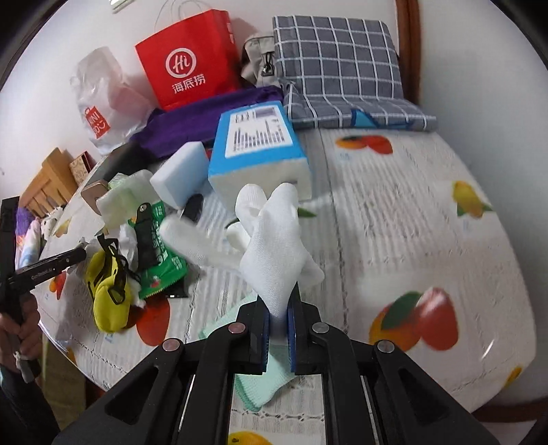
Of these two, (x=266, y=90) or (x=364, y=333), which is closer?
(x=364, y=333)

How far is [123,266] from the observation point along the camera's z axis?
0.16 meters

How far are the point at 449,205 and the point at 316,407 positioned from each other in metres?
0.24

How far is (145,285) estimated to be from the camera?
16.5 cm

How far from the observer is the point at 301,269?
0.12 meters

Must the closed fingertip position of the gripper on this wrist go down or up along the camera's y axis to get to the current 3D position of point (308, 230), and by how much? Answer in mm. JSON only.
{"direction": "up", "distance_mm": 38}

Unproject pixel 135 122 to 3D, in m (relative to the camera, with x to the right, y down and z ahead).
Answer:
(-0.392, -0.303, 0.422)

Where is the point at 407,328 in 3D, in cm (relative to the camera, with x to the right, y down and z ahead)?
(9.5, 7.0, 12.3)

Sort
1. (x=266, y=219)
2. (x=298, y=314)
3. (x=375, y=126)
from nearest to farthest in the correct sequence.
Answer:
(x=298, y=314) < (x=266, y=219) < (x=375, y=126)

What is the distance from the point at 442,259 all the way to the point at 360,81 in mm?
385

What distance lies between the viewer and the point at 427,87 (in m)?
0.37

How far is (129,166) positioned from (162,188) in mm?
153

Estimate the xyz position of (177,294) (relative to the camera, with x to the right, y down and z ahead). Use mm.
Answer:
(-90, 56, 168)

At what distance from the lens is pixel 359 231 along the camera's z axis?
180 millimetres

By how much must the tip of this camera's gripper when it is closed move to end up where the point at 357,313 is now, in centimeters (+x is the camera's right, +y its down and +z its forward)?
(5.6, 2.2, 0.9)

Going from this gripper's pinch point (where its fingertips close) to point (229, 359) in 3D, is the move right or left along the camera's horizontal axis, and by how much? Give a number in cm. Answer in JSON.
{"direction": "left", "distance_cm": 1.7}

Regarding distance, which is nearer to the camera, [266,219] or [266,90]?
[266,219]

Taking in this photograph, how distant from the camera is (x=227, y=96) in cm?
41.6

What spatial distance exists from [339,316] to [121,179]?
298 mm

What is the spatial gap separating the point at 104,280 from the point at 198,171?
17.1 cm

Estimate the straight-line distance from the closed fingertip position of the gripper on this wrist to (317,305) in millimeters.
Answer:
37

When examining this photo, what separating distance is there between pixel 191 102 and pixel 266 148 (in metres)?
0.41

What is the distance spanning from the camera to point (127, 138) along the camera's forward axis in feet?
1.44

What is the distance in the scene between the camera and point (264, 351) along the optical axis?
6.8cm

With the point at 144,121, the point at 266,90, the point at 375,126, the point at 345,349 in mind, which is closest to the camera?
the point at 345,349

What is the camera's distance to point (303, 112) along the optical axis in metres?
0.29

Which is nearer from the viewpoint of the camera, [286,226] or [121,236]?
[286,226]
